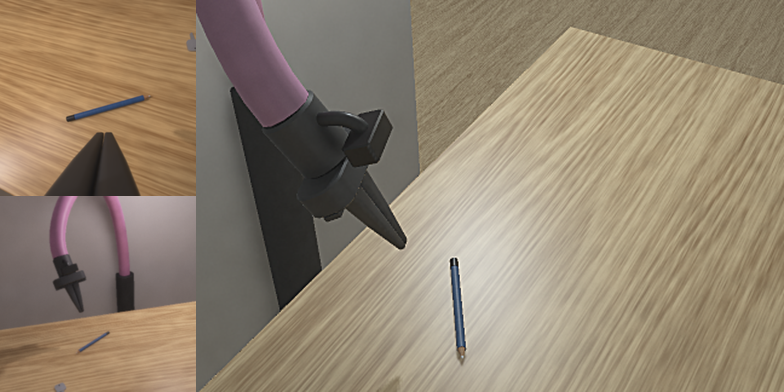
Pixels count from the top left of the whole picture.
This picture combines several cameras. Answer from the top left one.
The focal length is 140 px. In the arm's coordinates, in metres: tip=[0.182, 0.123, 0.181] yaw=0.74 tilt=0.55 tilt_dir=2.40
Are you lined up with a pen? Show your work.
Pen: at (106, 108)
Going straight down, the gripper lands at: (111, 141)
Error right in the picture ≈ -0.008 m
Error up in the picture ≈ 0.052 m
Picture right, in the arm's axes = (cos(yaw), sin(yaw)) = (cos(0.74), sin(0.74)) = (0.738, 0.674)
Picture up, in the arm's axes = (-sin(yaw), cos(yaw)) = (-0.674, 0.738)
Move = error right × picture right + error up × picture up = -0.008 × (0.738, 0.674) + 0.052 × (-0.674, 0.738) = (-0.041, 0.033) m
Target = tip + move = (0.182, 0.123) + (-0.041, 0.033) = (0.141, 0.156) m
Distance to move = √((-0.041)² + 0.033²) = 0.053 m
Lined up (within 0.02 m)? 0.053 ≥ 0.02, so no
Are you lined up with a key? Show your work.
Key: at (194, 44)
Going straight down, the gripper lands at: (111, 141)
Error right in the picture ≈ 0.165 m
Error up in the picture ≈ 0.177 m
Picture right, in the arm's axes = (cos(yaw), sin(yaw)) = (cos(0.74), sin(0.74)) = (0.738, 0.674)
Picture up, in the arm's axes = (-sin(yaw), cos(yaw)) = (-0.674, 0.738)
Move = error right × picture right + error up × picture up = 0.165 × (0.738, 0.674) + 0.177 × (-0.674, 0.738) = (0.002, 0.242) m
Target = tip + move = (0.182, 0.123) + (0.002, 0.242) = (0.184, 0.365) m
Distance to move = √(0.002² + 0.242²) = 0.242 m
Lined up (within 0.02 m)? 0.242 ≥ 0.02, so no
